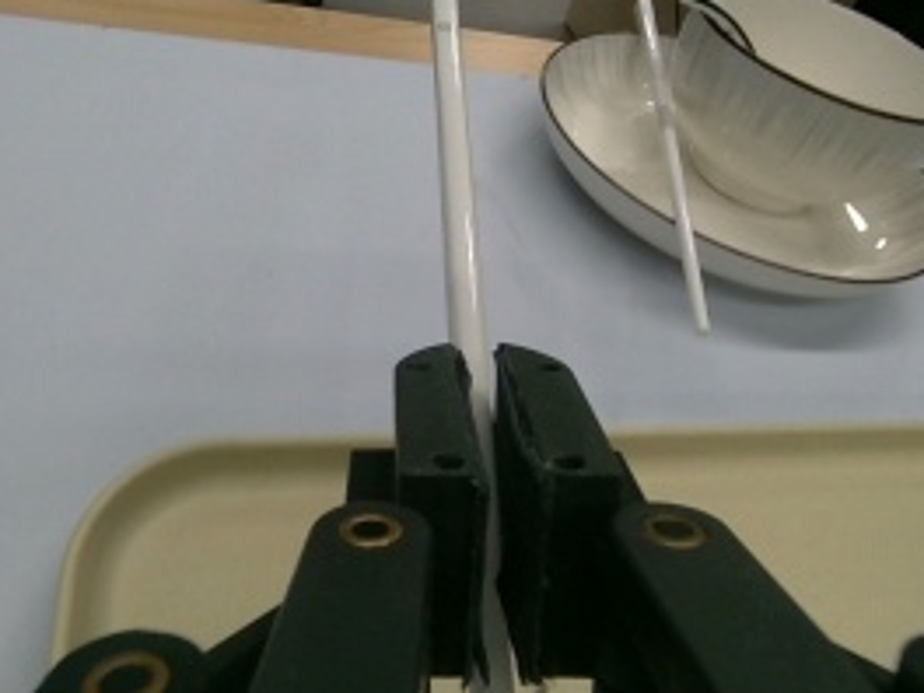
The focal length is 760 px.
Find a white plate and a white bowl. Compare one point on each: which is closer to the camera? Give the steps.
White plate: at (824, 253), depth: about 31.6 cm
White bowl: at (817, 113), depth: about 26.6 cm
Compare the depths: 26.6 < 31.6
Answer: white bowl
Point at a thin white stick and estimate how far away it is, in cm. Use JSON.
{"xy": [670, 131], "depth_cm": 29.4}
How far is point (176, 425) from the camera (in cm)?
20.4
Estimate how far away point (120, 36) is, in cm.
33.3
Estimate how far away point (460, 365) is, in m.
0.094
